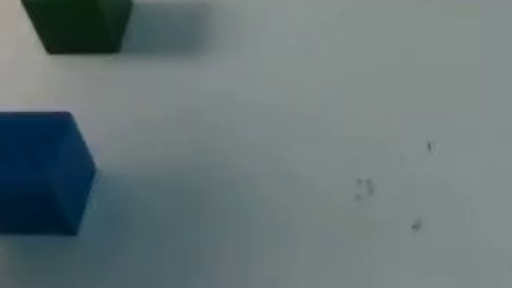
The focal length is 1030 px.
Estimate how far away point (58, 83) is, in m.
0.654
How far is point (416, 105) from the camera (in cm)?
59.8
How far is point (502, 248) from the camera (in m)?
0.531
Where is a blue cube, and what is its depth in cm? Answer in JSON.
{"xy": [27, 171], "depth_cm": 54.3}
